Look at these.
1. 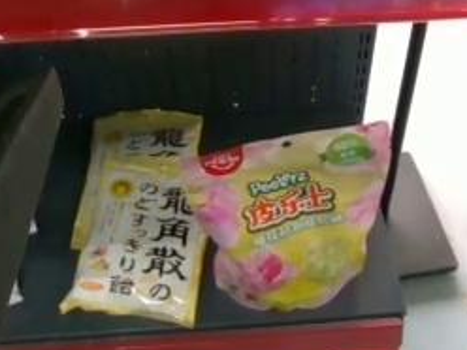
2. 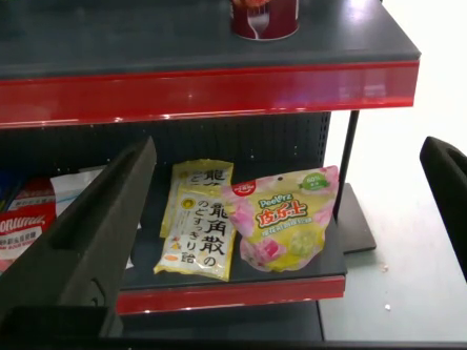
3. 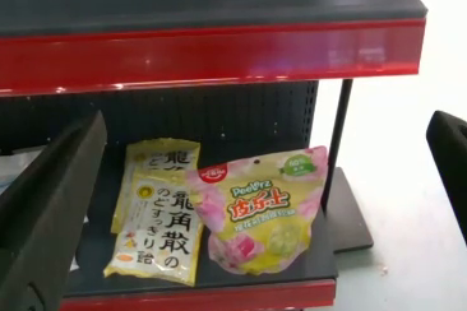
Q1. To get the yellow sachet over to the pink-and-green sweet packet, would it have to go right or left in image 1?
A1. Right.

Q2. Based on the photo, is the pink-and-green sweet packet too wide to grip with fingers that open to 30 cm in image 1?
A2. No.

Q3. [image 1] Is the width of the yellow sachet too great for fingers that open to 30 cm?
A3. No.

